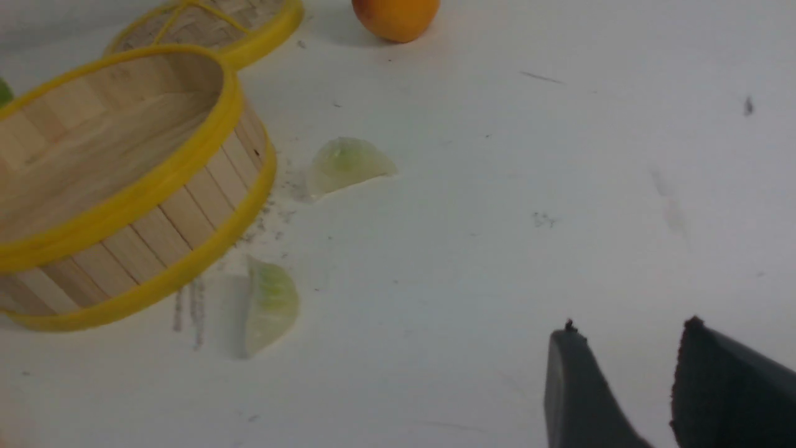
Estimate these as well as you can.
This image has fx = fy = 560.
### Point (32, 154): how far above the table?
38 millimeters

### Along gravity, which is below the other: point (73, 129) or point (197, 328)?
point (197, 328)

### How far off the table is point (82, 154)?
31 millimeters

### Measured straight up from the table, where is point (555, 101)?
0 millimeters

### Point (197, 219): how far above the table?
32 millimeters

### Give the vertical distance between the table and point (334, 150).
28 millimeters

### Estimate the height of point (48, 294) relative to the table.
31 millimeters

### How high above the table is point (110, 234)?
54 millimeters

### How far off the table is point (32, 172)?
30 millimeters

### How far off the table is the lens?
227 millimeters

